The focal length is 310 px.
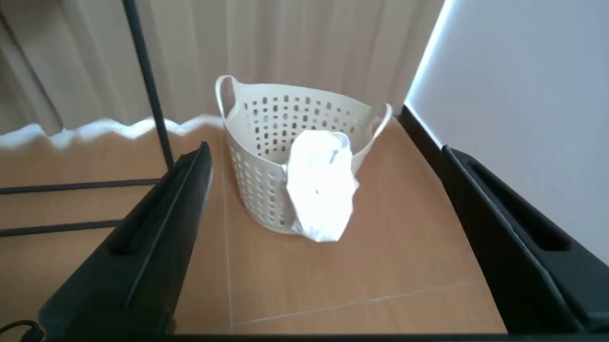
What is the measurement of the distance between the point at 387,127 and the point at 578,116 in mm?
744

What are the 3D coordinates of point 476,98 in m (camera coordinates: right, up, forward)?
(0.584, 0.242, 1.024)

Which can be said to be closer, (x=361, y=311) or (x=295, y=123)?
(x=361, y=311)

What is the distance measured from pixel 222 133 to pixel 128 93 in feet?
1.190

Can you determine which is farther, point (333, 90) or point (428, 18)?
point (333, 90)

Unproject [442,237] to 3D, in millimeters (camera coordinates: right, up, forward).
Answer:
(454, -210, 985)

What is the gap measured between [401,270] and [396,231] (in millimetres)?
139

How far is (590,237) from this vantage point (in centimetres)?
72.2

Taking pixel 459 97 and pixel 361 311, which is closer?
pixel 361 311

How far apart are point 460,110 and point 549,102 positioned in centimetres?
32.7

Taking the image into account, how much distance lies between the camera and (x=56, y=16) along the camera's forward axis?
0.912m

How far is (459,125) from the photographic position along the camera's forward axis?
3.668 feet

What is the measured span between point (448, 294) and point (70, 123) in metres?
1.370

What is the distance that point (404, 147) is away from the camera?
1.324 m

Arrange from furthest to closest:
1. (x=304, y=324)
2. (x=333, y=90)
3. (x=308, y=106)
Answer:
(x=333, y=90) > (x=308, y=106) > (x=304, y=324)

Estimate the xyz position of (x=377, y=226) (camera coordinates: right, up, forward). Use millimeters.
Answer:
(247, -178, 996)

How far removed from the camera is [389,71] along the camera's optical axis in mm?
1295

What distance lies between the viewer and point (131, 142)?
1187 mm

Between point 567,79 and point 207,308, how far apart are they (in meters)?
1.037

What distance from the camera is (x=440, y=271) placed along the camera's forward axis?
0.894 metres

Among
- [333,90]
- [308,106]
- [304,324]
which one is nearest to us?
[304,324]

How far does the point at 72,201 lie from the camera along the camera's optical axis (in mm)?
959

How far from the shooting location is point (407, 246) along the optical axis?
0.948 meters
